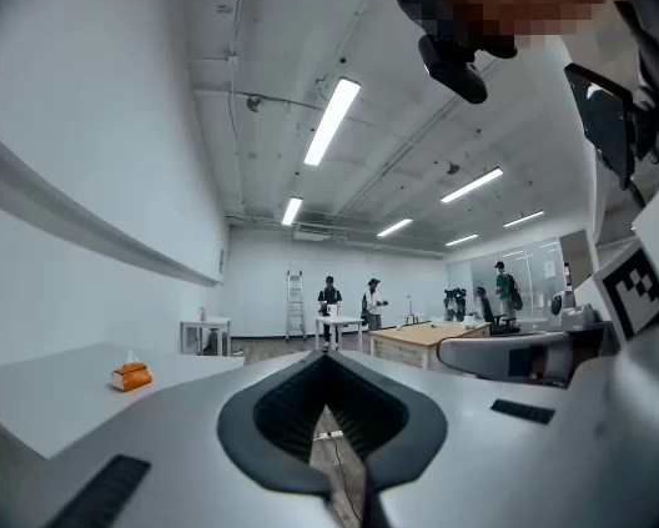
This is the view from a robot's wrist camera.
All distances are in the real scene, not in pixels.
### Distance, the spot at (422, 102) to the spot at (383, 347)?
13.3ft

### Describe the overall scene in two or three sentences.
This is a wide-angle view of a bright indoor room with white walls and long ceiling lights. Several people are in the background near tables, and a dark gripper is in the foreground. An orange package sits on a white surface to the left.

### farther from camera: the spot at (383, 347) or the spot at (197, 265)?
The spot at (383, 347)

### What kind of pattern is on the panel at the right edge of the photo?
A black-and-white blocky square marker

### What distance is the ladder near (295, 303) from the camera at?
16.9ft

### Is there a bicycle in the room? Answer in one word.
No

### Please compute the straight-line distance between the spot at (234, 308) and the ladder near (295, 303).
5.4ft

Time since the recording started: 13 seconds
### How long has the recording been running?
The recording has been running for 13 seconds.

